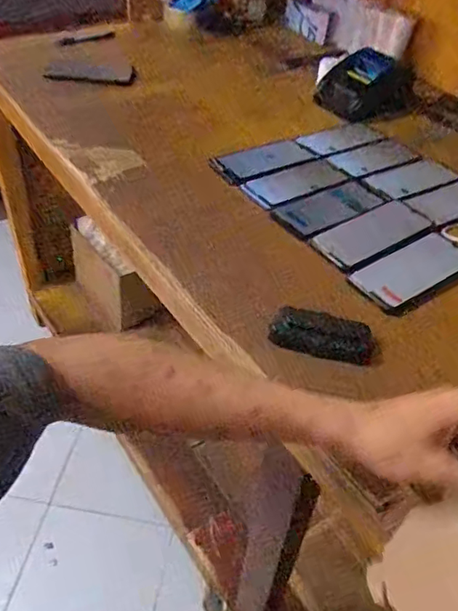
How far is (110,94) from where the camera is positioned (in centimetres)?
106.8

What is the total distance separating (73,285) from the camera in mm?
1420

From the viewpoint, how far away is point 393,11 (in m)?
1.125

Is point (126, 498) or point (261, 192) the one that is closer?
point (261, 192)

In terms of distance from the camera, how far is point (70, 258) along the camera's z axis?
138.9 cm

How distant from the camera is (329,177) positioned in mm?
844

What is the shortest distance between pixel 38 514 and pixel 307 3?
1.355 metres

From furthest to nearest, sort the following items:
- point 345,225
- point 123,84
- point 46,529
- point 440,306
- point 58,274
point 58,274
point 46,529
point 123,84
point 345,225
point 440,306

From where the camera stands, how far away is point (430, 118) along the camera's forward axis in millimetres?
1070

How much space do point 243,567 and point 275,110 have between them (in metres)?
0.987

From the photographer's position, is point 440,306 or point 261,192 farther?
point 261,192

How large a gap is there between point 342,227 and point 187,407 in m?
0.424

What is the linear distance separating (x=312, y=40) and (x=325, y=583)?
4.022ft

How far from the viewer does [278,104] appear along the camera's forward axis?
4.179ft

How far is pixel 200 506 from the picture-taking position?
1.151m

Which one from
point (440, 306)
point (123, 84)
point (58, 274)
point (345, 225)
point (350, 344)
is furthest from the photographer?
point (58, 274)

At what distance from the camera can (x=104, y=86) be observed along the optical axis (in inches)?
42.37

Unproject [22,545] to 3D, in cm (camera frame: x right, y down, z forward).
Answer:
(-46.6, 54.3, 122.6)

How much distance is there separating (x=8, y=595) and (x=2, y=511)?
0.195 m

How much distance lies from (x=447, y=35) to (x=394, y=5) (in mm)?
123

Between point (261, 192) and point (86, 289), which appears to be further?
point (86, 289)

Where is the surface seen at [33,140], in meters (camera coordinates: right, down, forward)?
(-0.351, -0.296, 0.987)

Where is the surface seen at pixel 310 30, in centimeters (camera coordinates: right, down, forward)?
(20.1, -67.4, 135.8)
